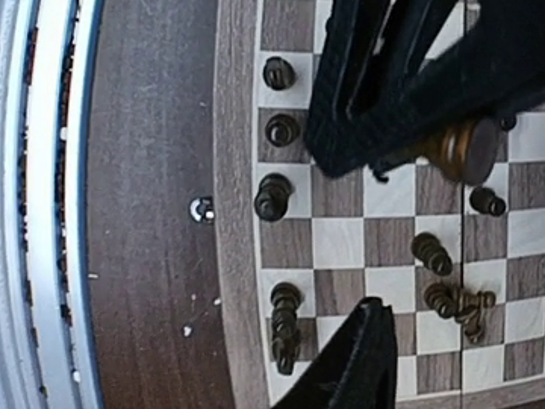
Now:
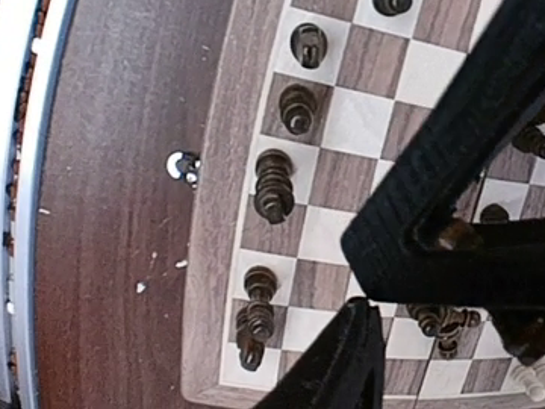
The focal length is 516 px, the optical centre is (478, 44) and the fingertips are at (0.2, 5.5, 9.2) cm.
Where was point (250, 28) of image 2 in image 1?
[232, 75]
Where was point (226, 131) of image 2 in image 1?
[229, 165]
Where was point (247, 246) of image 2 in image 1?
[267, 265]
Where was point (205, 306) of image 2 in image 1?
[242, 330]
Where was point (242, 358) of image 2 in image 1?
[278, 364]
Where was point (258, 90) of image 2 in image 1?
[248, 125]
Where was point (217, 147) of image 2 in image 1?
[224, 181]
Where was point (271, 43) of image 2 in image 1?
[251, 84]
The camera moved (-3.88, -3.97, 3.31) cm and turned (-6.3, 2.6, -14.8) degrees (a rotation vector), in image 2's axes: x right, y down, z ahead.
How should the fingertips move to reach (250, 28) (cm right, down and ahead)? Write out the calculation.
In image 1: (232, 75)
Lens distortion: noticeable, but triangulation still works here
Without the rotation = (232, 75) rotated by (6.3, -2.6, 14.8) degrees = (209, -50)
Shift in y = -50 − 28 = -78 px
Pixels from centre = -50 − 44 = -94 px
Depth = (focal length × move down − pixels from centre × move ahead) ÷ shift = (516 × (-3.97) − (-94) × 3.31) ÷ (-78) = (-2048.52 − (-311.14)) ÷ (-78) = -1737.38 ÷ (-78) = 22.3 cm
Right of the camera ≈ -10.6 cm
Down from the camera ≈ -0.8 cm
From the fingertips = (right, down, depth) − fingertips = (-10.6, -0.8, 22.3) − (0.2, 5.5, 9.2) = (-10.8, -6.3, 13.1) cm
Would closing now pinch that exact spot? no
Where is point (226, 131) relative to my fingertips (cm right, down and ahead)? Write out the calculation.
In image 1: (229, 165)
Lens distortion: noticeable, but triangulation still works here
Without the rotation = (229, 165) rotated by (6.3, -2.6, 14.8) degrees = (187, 38)
Shift in y = 38 − 131 = -93 px
Pixels from centre = 38 − 44 = -6 px
Depth = (focal length × move down − pixels from centre × move ahead) ÷ shift = (516 × (-3.97) − (-6) × 3.31) ÷ (-93) = (-2048.52 − (-19.86)) ÷ (-93) = -2028.66 ÷ (-93) = 21.8 cm
Right of the camera ≈ -11.7 cm
Down from the camera ≈ 4.0 cm
From the fingertips = (right, down, depth) − fingertips = (-11.7, 4.0, 21.8) − (0.2, 5.5, 9.2) = (-11.9, -1.5, 12.6) cm
Would closing now pinch that exact spot? no
